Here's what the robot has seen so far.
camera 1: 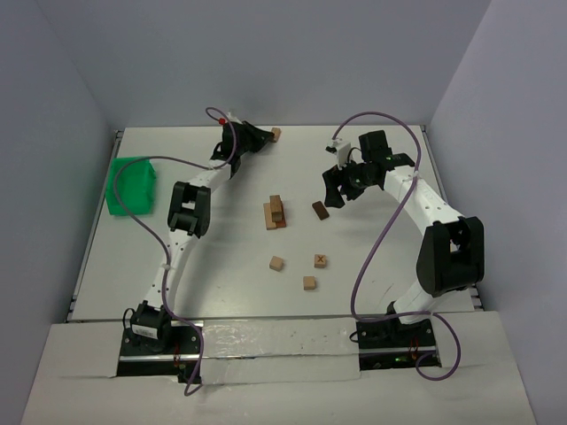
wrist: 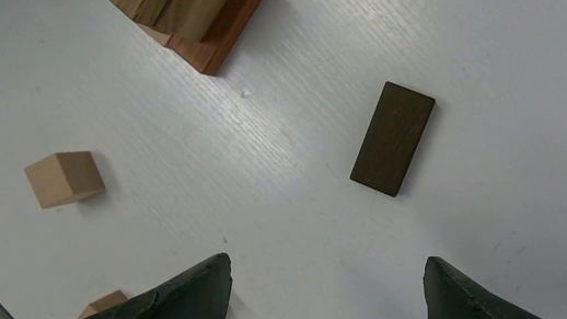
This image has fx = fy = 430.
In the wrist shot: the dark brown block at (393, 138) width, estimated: 29 mm.
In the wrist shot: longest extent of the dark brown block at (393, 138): 59 mm.
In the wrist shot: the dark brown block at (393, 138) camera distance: 244 mm.
